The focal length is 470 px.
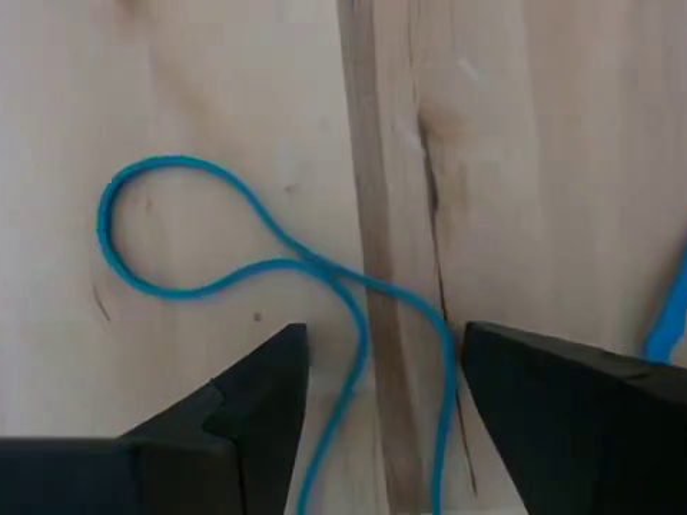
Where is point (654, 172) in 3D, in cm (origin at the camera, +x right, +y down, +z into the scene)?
(7.0, -1.9, 10.4)

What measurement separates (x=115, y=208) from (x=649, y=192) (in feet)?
0.395

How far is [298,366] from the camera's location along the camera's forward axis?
0.302 feet

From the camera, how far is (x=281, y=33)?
0.104 m

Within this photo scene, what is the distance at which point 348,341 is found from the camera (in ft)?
0.341

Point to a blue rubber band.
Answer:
[258, 255]

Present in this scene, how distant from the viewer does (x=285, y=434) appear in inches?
3.32

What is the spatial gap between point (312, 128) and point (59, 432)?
9.0cm

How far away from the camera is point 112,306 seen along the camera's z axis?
0.342 feet

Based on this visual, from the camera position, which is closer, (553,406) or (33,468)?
(33,468)

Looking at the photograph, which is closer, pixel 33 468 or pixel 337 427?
pixel 33 468

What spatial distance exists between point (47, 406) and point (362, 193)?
8.6cm

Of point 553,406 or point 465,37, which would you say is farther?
point 465,37

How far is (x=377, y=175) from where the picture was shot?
0.104m

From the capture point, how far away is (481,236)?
0.341ft

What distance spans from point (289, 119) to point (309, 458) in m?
0.076

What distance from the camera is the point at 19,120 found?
0.342 ft

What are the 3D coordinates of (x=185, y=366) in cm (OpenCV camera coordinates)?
(-3.6, 2.5, 10.4)
